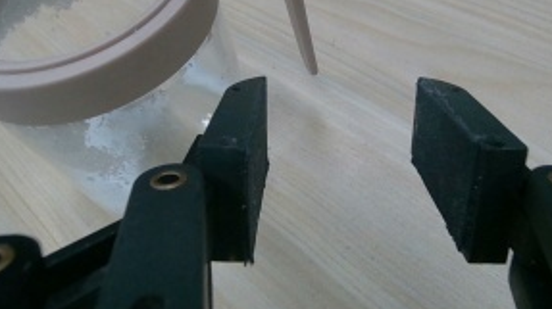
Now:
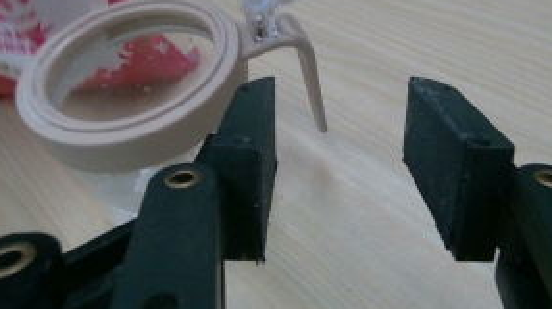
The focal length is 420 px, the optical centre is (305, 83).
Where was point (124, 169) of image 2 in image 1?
[65, 119]
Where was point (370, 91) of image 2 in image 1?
[365, 30]
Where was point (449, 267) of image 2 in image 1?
hidden
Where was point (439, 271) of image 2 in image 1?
hidden
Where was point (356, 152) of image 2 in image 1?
[352, 97]
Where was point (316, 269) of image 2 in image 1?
[310, 226]
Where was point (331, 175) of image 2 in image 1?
[324, 123]
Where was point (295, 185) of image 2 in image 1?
[284, 135]
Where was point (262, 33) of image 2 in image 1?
out of view
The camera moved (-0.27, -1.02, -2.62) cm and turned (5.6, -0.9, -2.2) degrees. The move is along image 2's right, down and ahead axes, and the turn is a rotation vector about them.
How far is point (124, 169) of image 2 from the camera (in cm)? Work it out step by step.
Same point in image 1: (65, 119)
Lens distortion: small
Corrected for the turn = (65, 119) rotated by (-5.6, 0.9, 2.2) degrees = (69, 151)
Shift in x = 69 - 124 = -55 px
Pixels from centre = 69 - 305 = -236 px
Depth = (focal length × move right - pixels from centre × move ahead) / shift = (420 × (-0.27) - (-236) × (-2.62)) / (-55) = (-113.4 - 618.32) / (-55) = -731.72 / (-55) = 13.3 cm
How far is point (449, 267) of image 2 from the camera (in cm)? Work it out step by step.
Same point in image 1: hidden, so can't triangulate
Depth ≈ 17.8 cm
